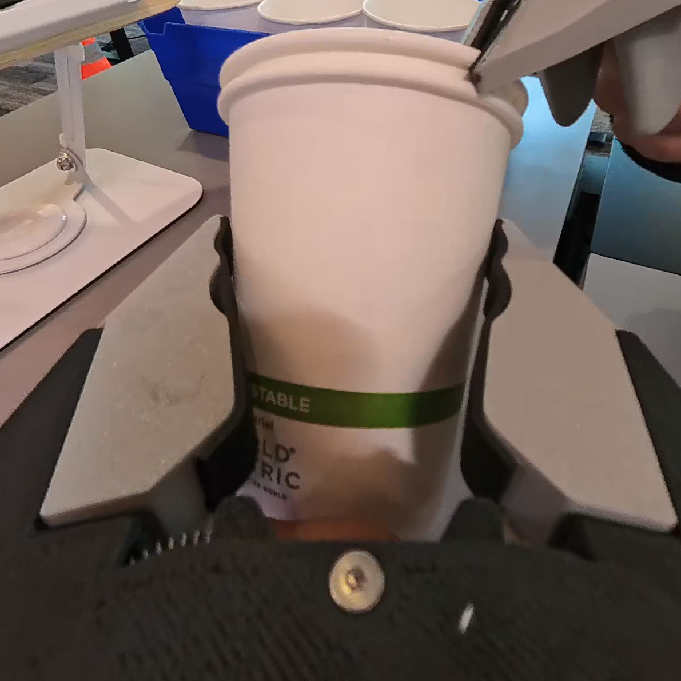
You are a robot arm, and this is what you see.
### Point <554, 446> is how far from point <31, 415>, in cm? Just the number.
8.0

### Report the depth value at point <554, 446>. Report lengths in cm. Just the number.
7.0

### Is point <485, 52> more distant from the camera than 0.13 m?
No.

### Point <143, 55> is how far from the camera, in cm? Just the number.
57.8

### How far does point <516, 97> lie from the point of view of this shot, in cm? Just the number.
10.0

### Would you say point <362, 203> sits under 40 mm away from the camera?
No.

